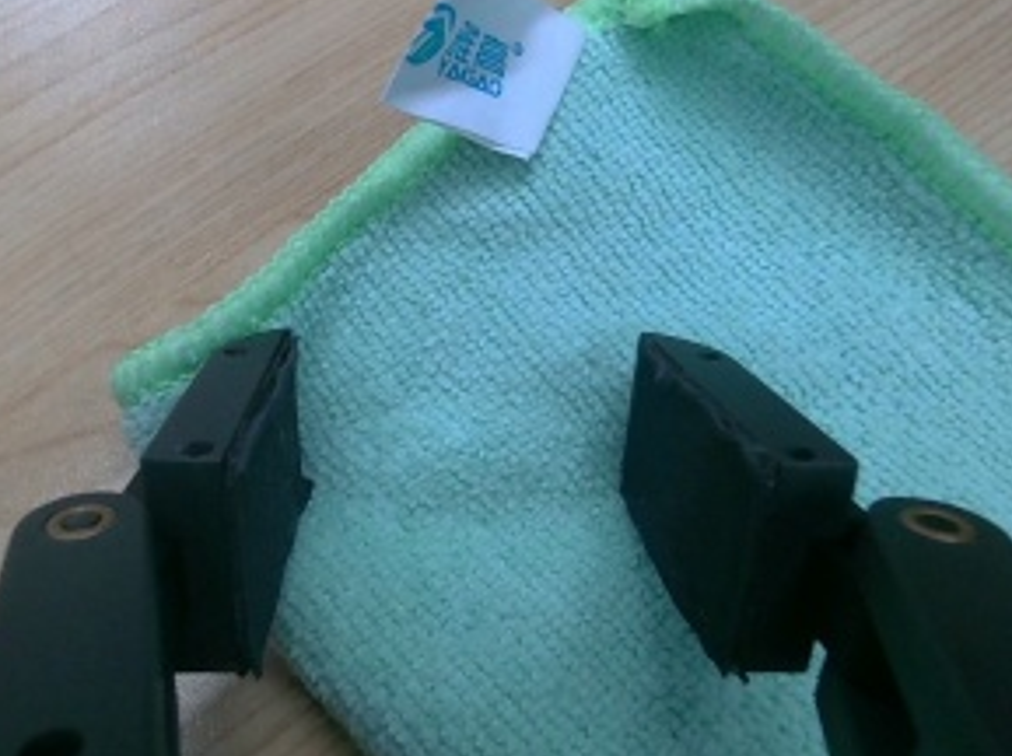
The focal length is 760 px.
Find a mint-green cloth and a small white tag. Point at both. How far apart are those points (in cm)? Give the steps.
Mint-green cloth: at (747, 208), depth ≈ 11.8 cm
Small white tag: at (484, 64), depth ≈ 11.6 cm
Difference across the image ≈ 4.6 cm
Depth difference = 11.8 − 11.6 = 0.2 cm
Distance = √(difference across the image² + depth difference²) = √(4.6² + 0.2²) = 4.6 cm
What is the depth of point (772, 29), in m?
0.123
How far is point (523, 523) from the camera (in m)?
0.098
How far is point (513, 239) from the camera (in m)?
0.111
